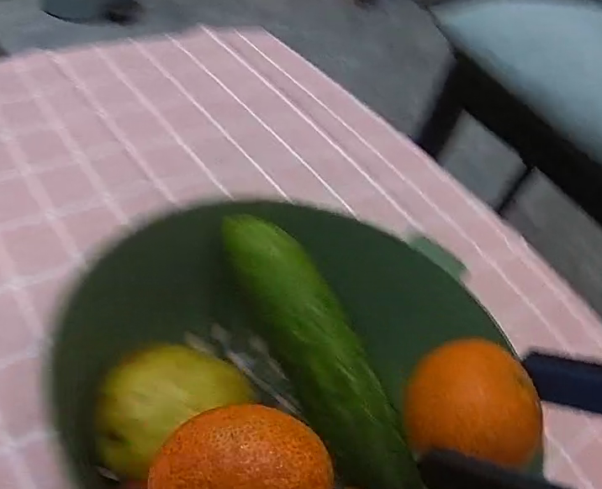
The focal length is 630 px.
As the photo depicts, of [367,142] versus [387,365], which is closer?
[387,365]

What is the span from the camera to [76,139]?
421 mm

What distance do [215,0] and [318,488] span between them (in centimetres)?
187.5

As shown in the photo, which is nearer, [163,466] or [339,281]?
[163,466]

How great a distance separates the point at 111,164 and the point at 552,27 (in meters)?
0.512

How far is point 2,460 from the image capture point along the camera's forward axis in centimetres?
24.0

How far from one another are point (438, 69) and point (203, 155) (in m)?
1.612

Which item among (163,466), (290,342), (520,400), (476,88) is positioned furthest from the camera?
(476,88)

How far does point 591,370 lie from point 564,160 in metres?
0.515

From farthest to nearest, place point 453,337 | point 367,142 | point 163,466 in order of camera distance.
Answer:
point 367,142, point 453,337, point 163,466

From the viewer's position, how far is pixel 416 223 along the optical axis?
0.459 metres

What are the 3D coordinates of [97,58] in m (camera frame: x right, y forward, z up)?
(-0.173, 0.514, 0.169)

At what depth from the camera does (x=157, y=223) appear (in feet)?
0.855

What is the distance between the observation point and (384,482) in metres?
0.252

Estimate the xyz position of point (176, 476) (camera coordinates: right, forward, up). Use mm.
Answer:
(-28, 131, -52)

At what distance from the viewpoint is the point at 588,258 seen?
1.320 m

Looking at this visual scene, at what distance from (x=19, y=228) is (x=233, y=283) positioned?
143 mm

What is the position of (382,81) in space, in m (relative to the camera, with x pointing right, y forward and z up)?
(0.229, 1.692, 0.455)

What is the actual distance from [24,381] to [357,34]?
1.818m

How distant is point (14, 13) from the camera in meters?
1.439

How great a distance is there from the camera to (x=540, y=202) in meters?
1.420

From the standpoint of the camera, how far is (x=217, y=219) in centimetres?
28.2
